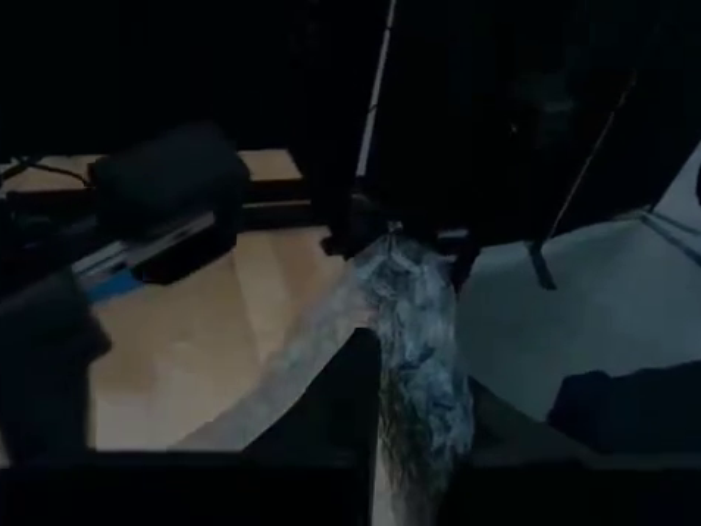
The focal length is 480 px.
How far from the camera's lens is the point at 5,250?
12.3cm

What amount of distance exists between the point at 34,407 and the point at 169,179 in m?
0.071

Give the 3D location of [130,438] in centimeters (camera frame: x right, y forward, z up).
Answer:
(-15.8, 33.3, -12.6)

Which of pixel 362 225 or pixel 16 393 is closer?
pixel 16 393

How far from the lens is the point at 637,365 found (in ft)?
5.105

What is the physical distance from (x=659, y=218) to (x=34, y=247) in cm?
266.8

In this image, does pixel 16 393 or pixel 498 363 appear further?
pixel 498 363

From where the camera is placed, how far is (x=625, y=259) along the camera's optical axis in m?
2.002

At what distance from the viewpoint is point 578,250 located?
200.3 cm

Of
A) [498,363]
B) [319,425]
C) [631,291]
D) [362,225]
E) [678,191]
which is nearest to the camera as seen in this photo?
[319,425]

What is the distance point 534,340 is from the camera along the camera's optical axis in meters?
1.569

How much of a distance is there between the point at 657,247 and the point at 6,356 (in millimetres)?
2453

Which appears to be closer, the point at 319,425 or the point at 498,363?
the point at 319,425

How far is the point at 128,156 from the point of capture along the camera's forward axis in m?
0.129

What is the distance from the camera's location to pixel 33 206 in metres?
0.484

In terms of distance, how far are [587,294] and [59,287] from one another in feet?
6.307

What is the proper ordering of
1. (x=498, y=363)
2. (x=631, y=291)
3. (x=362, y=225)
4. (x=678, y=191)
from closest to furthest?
(x=362, y=225)
(x=498, y=363)
(x=631, y=291)
(x=678, y=191)

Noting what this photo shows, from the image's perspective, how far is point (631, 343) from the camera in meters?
1.630

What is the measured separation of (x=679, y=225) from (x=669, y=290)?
0.553 m

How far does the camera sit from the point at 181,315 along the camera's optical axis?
16.95 inches

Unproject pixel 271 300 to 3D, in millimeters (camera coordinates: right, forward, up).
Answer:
(-78, 462, -37)

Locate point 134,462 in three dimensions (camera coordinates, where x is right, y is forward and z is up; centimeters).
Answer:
(-1.6, 3.4, -1.5)

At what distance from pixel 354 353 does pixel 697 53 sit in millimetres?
2084
